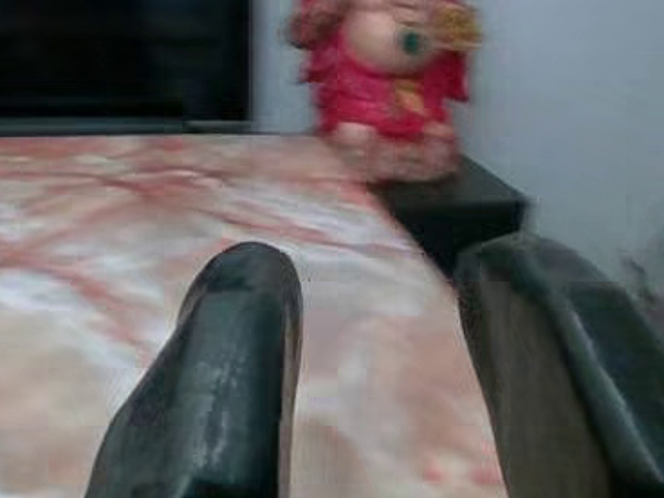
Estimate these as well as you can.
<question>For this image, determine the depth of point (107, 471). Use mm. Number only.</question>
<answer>64</answer>
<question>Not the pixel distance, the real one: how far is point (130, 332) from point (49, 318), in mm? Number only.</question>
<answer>54</answer>
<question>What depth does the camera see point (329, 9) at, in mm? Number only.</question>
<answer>1210</answer>
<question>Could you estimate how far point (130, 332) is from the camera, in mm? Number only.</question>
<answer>421</answer>
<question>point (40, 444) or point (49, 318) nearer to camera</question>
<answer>point (40, 444)</answer>
